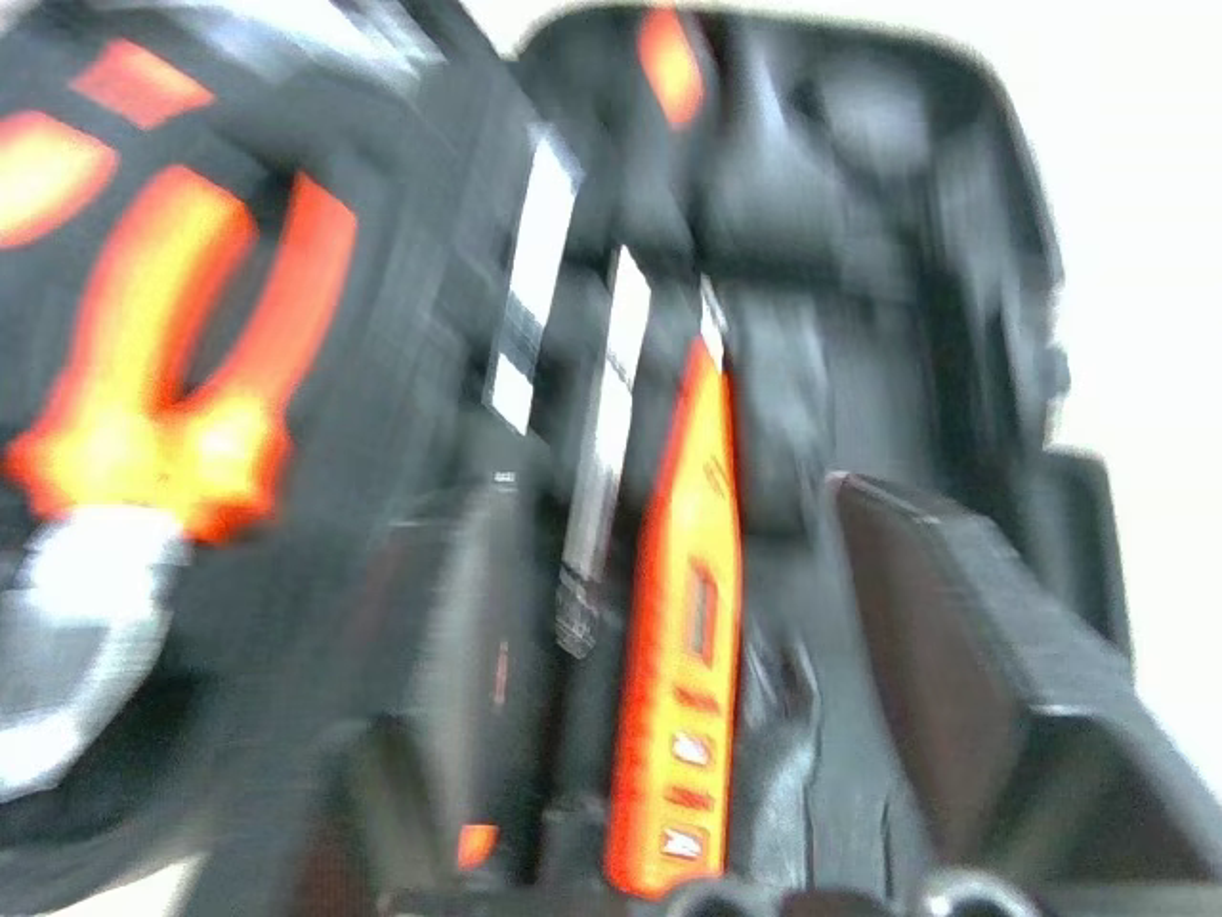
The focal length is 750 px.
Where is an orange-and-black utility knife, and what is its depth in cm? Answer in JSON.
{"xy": [676, 715], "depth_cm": 13.2}
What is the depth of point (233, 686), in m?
0.126
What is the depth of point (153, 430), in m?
0.145
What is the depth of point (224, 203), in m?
0.171
